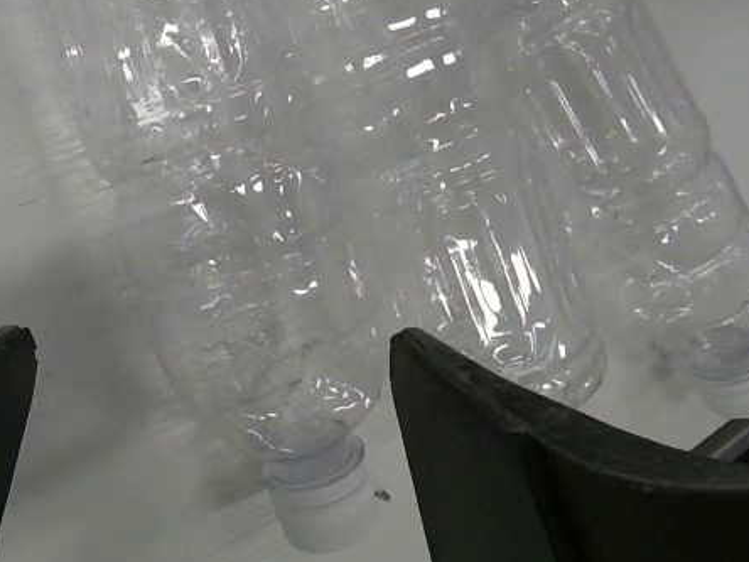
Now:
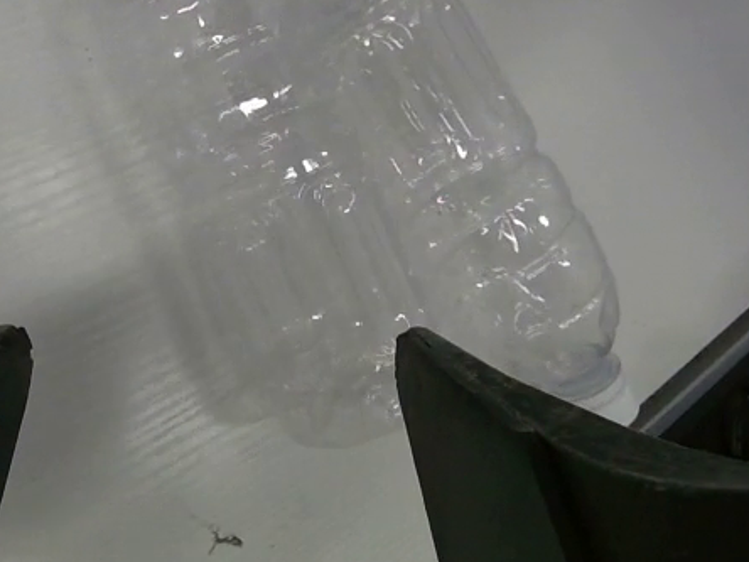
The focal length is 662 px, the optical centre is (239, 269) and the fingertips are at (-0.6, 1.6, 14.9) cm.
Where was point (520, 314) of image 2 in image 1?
[687, 311]
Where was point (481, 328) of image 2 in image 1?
[647, 323]
